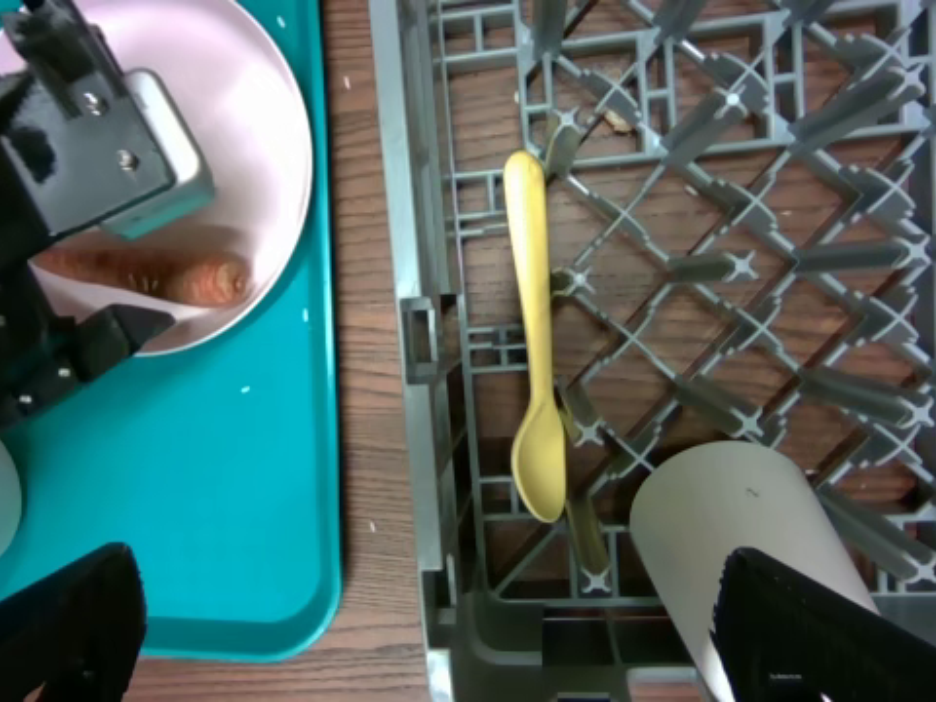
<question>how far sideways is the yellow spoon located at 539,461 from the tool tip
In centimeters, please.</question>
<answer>right: 4.6 cm</answer>
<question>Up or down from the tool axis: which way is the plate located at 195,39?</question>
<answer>up</answer>
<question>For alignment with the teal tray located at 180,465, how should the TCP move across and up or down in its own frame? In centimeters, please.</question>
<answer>left: 13.4 cm; down: 12.7 cm</answer>
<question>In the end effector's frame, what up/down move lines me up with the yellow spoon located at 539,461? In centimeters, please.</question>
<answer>down: 8.1 cm</answer>
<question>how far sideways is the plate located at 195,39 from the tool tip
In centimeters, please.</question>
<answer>left: 11.6 cm</answer>
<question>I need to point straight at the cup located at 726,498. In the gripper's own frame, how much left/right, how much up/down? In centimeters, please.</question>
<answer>right: 10.9 cm; down: 7.5 cm</answer>
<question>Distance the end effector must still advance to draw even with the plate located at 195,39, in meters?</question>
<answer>approx. 0.271 m</answer>
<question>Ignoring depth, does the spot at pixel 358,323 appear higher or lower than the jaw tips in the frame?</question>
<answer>higher</answer>
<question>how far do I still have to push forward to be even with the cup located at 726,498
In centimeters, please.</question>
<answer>approx. 11.7 cm</answer>
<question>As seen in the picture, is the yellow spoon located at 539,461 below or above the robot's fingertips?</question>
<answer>above</answer>
